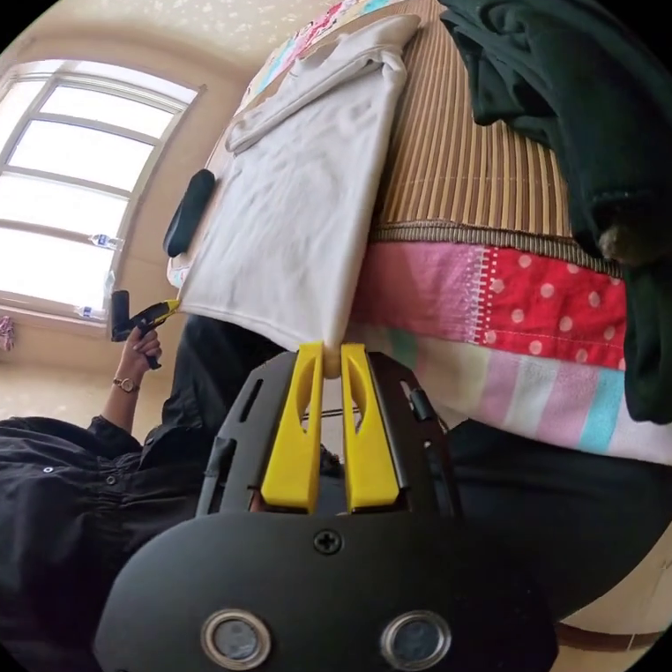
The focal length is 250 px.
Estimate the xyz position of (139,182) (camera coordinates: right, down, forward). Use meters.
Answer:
(-1.590, -1.294, 1.412)

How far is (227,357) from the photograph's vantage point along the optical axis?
1.944 feet

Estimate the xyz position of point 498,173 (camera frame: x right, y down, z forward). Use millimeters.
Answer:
(134, -135, 153)

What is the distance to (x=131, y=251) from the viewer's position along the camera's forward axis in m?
1.500

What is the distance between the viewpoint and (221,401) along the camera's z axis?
1.668 ft

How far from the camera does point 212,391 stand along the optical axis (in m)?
0.527

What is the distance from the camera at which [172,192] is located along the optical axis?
155.8cm

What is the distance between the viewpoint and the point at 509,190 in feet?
0.487

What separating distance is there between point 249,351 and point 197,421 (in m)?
0.218

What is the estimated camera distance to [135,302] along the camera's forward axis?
161.2 centimetres

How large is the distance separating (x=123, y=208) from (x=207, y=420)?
2184 mm

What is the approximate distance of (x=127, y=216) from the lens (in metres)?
1.418

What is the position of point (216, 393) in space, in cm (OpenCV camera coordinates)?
(-27.8, 13.2, 52.1)

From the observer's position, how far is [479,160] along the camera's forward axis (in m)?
0.165
